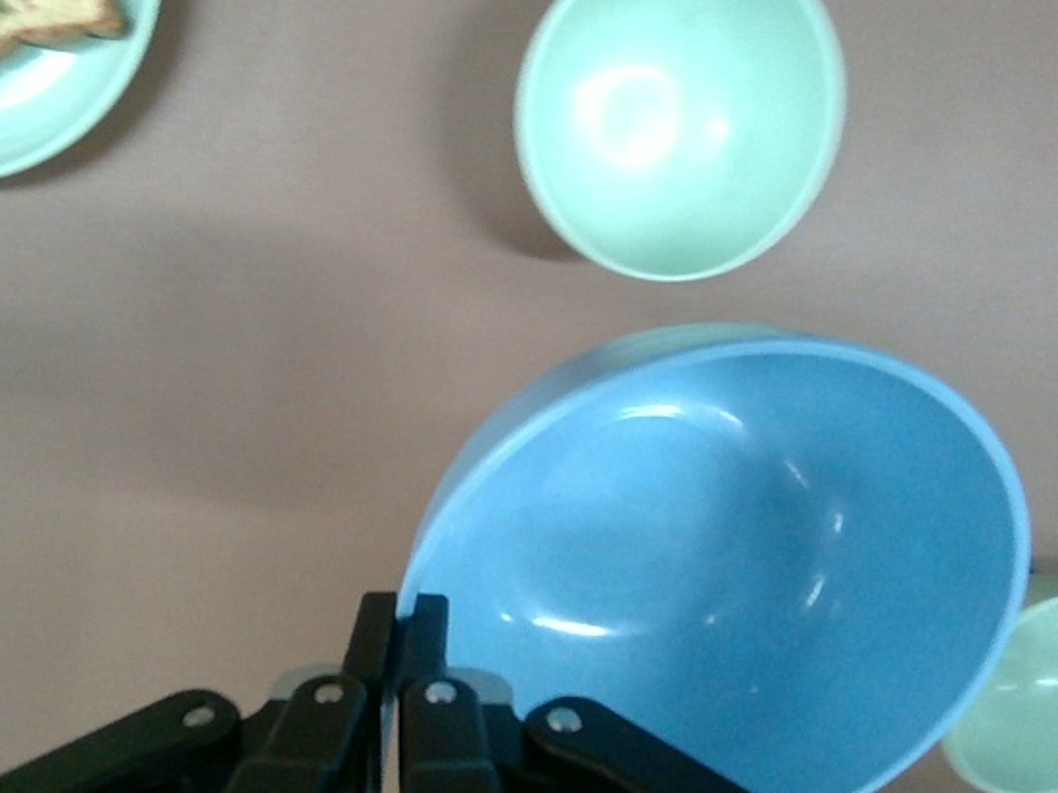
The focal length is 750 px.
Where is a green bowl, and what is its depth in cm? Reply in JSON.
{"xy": [680, 95], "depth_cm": 34.1}
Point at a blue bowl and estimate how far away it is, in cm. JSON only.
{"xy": [744, 536], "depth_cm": 19.9}
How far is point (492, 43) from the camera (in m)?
0.337
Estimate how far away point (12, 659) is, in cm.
39.2
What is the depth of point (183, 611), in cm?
39.5
